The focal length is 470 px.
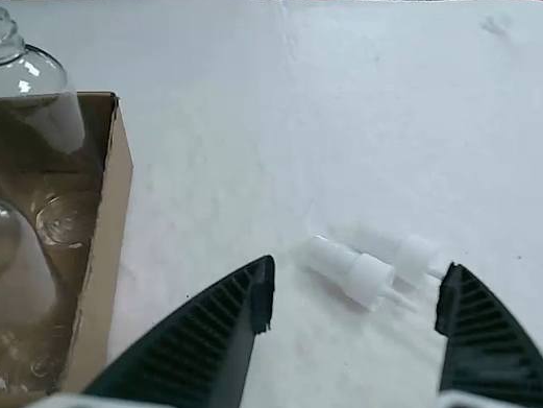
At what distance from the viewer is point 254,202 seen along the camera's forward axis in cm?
26.0

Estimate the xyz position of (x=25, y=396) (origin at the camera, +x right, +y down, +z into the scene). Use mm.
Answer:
(-76, 60, 152)

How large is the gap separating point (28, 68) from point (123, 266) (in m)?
0.098

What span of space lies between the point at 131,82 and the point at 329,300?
0.667 ft

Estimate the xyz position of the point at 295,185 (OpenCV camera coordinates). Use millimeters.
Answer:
(14, -11, 269)

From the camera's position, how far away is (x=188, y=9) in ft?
1.282

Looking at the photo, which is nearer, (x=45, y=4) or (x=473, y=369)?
(x=473, y=369)

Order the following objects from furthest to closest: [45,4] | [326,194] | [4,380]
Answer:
[45,4], [326,194], [4,380]

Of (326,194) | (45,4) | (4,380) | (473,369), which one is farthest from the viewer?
(45,4)

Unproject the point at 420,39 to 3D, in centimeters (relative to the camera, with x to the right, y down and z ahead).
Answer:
(12.0, -13.2, 37.5)

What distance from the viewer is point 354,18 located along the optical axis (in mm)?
391

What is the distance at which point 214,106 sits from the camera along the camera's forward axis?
0.311 meters

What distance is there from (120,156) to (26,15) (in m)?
0.224

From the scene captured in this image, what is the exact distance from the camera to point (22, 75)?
7.09 inches

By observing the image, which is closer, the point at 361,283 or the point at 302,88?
the point at 361,283

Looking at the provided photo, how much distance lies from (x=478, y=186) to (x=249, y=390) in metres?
0.174

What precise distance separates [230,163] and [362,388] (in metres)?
0.143

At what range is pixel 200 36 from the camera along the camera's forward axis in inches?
14.37

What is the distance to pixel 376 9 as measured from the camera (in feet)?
1.320

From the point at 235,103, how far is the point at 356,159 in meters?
0.091

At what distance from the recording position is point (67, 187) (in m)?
0.250

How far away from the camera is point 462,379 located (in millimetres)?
86
